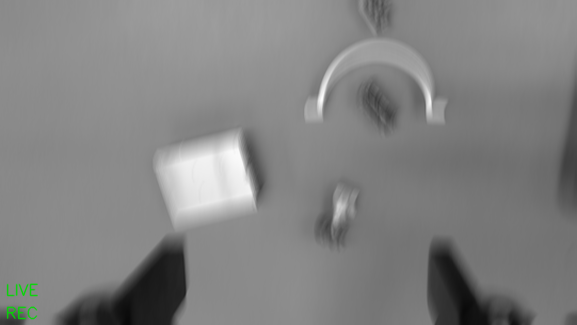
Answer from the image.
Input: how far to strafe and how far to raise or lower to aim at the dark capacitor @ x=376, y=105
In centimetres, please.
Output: right 7.2 cm, up 3.4 cm
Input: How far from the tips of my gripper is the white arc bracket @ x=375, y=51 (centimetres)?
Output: approx. 44.4 cm
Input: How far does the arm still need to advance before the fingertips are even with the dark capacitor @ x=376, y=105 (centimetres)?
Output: approx. 42.5 cm
